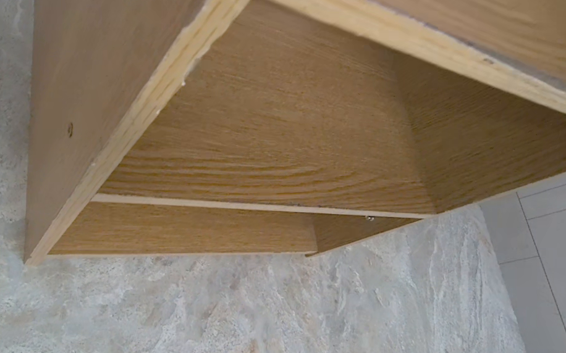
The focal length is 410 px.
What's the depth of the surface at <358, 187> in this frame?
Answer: 32.5 cm
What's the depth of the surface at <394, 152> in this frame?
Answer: 36.9 cm
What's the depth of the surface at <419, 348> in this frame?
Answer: 57.5 cm
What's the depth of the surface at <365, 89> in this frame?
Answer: 37.3 cm
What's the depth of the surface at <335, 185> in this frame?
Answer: 30.9 cm
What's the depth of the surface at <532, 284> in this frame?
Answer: 75.8 cm
